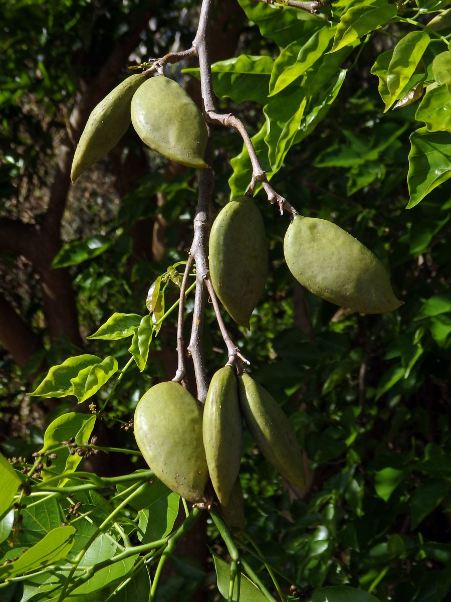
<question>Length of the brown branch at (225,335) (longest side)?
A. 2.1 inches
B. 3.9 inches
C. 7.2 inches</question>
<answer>A</answer>
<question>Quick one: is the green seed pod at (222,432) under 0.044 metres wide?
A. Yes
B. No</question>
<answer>A</answer>
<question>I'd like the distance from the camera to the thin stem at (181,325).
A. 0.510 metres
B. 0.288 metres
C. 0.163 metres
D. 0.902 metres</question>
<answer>A</answer>
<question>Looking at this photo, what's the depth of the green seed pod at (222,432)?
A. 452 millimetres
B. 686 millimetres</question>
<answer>A</answer>
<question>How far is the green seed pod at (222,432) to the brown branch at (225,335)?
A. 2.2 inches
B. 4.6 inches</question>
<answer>A</answer>
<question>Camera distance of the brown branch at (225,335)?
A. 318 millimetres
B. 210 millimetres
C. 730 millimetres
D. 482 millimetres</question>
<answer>D</answer>
